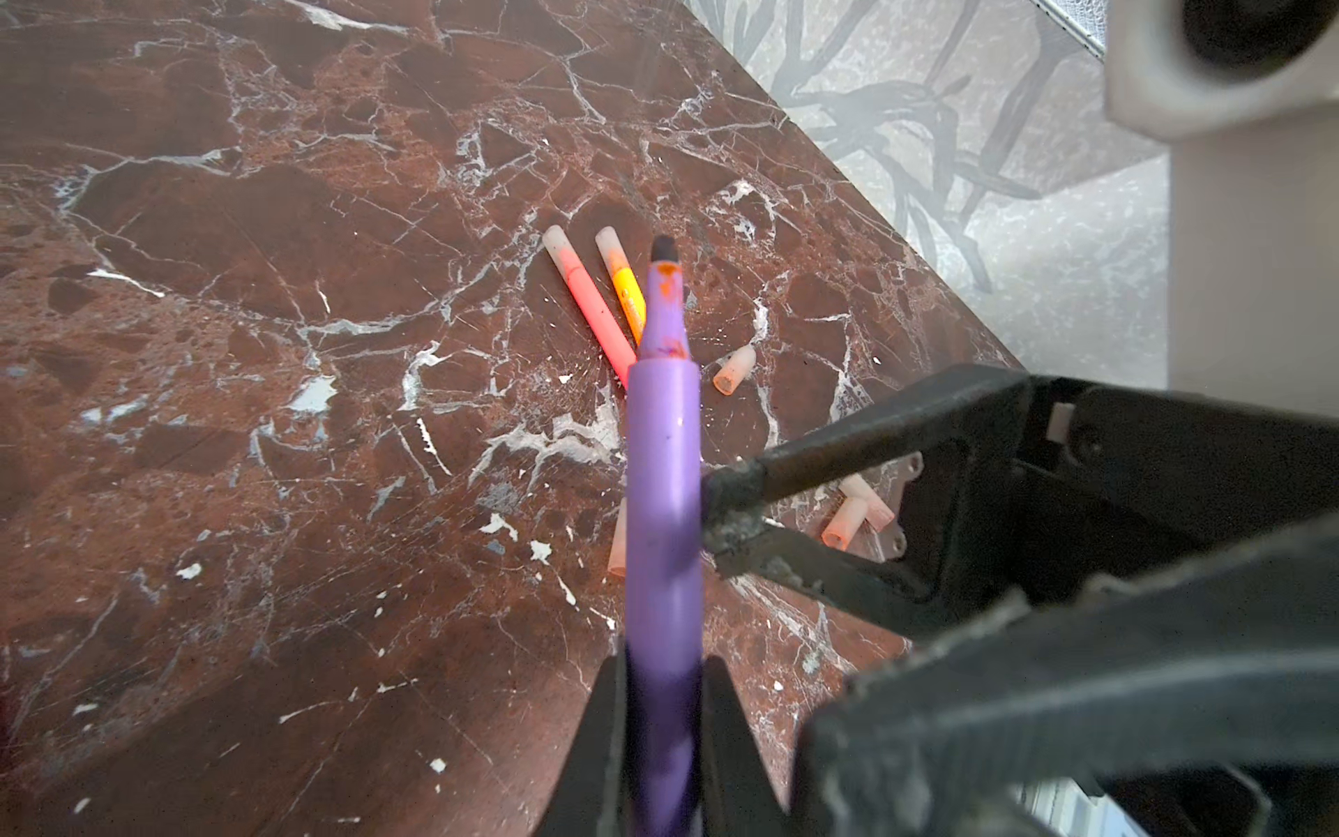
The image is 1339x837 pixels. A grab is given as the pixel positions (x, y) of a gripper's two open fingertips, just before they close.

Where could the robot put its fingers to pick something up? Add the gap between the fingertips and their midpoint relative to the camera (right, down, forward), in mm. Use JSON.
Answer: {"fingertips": [[706, 348], [762, 394]], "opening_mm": 49, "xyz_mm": [46, -29, 326]}

